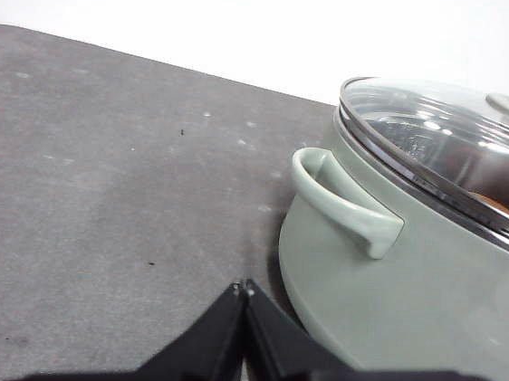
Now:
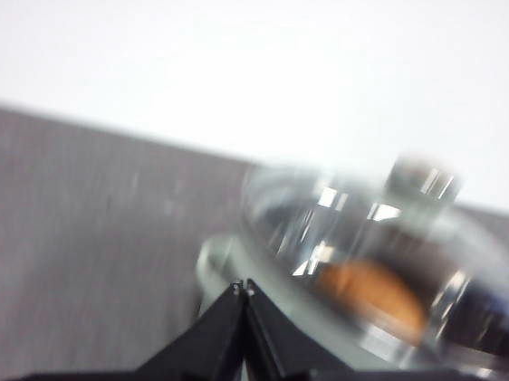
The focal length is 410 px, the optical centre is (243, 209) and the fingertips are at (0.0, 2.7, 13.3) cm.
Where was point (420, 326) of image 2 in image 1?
out of view
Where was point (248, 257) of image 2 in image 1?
[347, 168]
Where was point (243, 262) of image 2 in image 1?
[341, 172]
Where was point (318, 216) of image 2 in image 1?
[423, 138]
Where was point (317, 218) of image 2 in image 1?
[422, 140]
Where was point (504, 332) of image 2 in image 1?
out of view
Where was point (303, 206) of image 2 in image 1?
[405, 125]
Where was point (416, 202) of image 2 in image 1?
out of view
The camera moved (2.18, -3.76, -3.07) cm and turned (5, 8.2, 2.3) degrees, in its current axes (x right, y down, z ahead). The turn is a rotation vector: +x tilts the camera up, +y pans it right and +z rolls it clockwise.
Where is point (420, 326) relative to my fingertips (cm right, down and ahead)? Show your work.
Same point in image 1: out of view, so can't triangulate
Estimated depth: about 30.4 cm
Right of the camera = (x - centre x) * depth / focal length = (420 - 243) * 30.4 / 410 = 13.1 cm
Down from the camera = (y - centre y) * depth / focal length = (326 - 209) * 30.4 / 410 = 8.7 cm
Offset = (right, down, depth) - fingertips = (13.1, 8.7, 30.4) - (0.0, 2.7, 13.3) = (13.1, 6.0, 17.1) cm
Between the fingers? no
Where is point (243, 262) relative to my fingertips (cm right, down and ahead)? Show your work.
Same point in image 1: (341, 172)
Lens distortion: small
With the camera's turn undone = (341, 172) rotated by (-5, -8.2, -2.3) degrees = (280, 206)
Disparity in y = 206 - 262 = -56 px
Pixels from centre = 206 - 209 = -3 px
Depth = (focal length * move down - pixels from centre * move ahead) / disparity = (410 * (-3.76) - (-3) * (-3.07)) / (-56) = (-1541.6 - 9.21) / (-56) = -1550.81 / (-56) = 27.7 cm
Right of the camera = (x - centre x) * depth / focal length = (243 - 243) * 27.7 / 410 = 0.0 cm
Down from the camera = (y - centre y) * depth / focal length = (262 - 209) * 27.7 / 410 = 3.6 cm
Offset = (right, down, depth) - fingertips = (0.0, 3.6, 27.7) - (0.0, 2.7, 13.3) = (0.0, 0.9, 14.4) cm
Between the fingers? no
